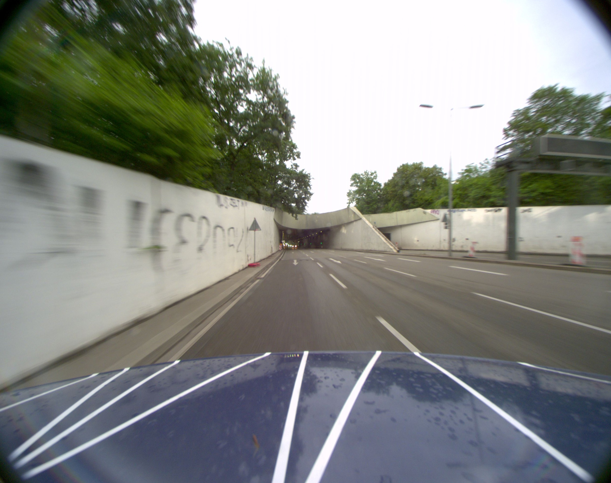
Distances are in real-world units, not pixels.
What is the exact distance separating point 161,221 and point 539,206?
1420 inches

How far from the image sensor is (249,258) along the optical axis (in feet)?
44.3

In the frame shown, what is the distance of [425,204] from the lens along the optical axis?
42985 millimetres

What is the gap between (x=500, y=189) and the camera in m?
30.4

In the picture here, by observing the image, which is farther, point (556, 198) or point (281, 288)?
point (556, 198)

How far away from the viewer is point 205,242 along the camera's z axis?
6944 mm

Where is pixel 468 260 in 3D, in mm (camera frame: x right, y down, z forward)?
(10226, 1062, 13515)

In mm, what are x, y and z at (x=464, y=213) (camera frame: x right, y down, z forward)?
(21968, -4177, 29789)

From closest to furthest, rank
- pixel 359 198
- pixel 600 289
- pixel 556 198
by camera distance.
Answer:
pixel 600 289 → pixel 556 198 → pixel 359 198

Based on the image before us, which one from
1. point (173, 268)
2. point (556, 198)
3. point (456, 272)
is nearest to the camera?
point (173, 268)

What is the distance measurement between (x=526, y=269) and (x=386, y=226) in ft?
131

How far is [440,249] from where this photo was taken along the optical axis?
3442 cm

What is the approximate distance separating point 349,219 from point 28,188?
37.7m

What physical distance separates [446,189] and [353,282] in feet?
123

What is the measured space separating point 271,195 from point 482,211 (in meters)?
34.2

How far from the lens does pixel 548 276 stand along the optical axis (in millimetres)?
8383

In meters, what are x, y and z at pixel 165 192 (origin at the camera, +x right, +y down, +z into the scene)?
(-3.20, -1.15, 4.85)

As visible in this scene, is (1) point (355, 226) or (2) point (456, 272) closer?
(2) point (456, 272)

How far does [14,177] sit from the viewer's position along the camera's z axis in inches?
89.6

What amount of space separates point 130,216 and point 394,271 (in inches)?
422

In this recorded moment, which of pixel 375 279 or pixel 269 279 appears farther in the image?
pixel 269 279

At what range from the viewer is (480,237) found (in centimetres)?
2753

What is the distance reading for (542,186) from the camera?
23.5 meters
